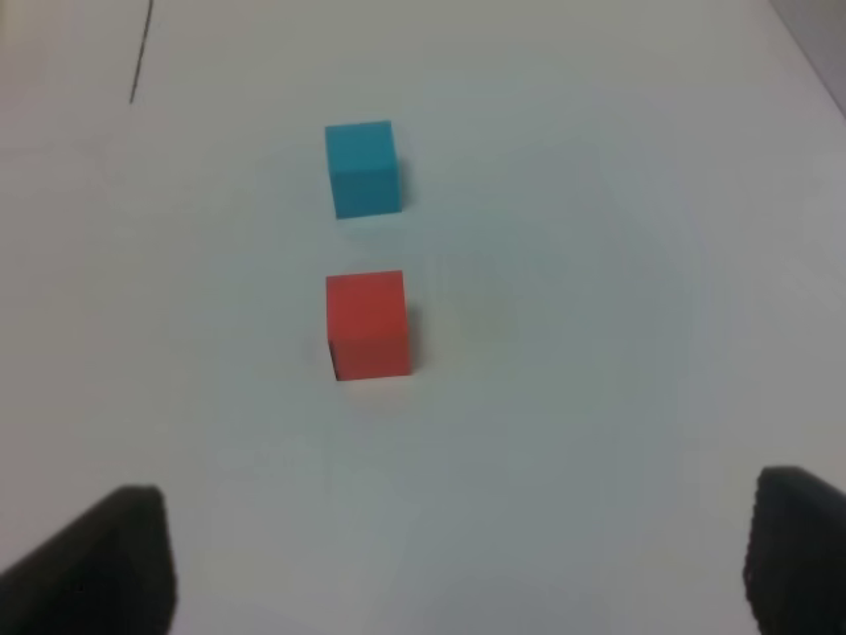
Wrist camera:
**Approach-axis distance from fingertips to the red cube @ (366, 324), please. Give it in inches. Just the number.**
10.2

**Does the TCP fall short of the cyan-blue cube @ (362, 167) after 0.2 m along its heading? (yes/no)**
Yes.

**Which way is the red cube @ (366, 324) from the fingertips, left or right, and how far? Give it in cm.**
3.0 to the left

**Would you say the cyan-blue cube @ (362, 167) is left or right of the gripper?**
left

